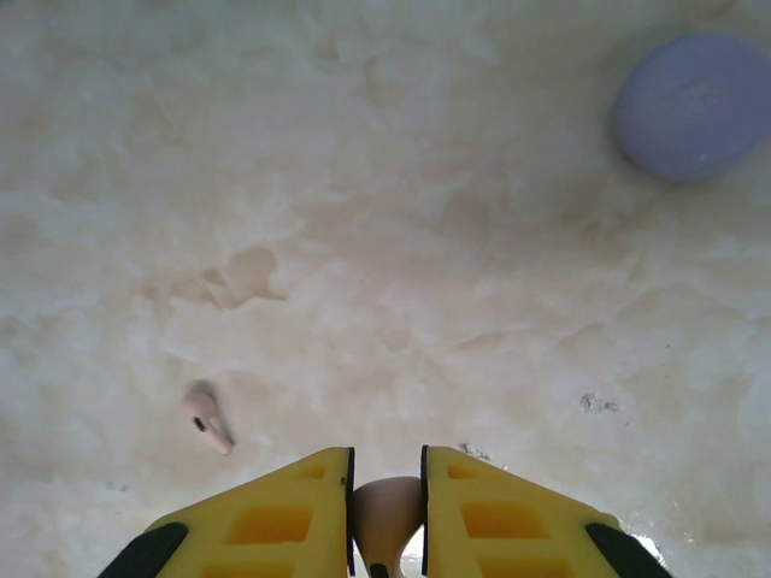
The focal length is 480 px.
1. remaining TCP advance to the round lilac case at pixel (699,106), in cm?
~10.0cm
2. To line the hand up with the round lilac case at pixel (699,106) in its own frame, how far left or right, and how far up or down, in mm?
right by 105mm and up by 61mm
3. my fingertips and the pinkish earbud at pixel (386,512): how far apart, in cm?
~0.7cm
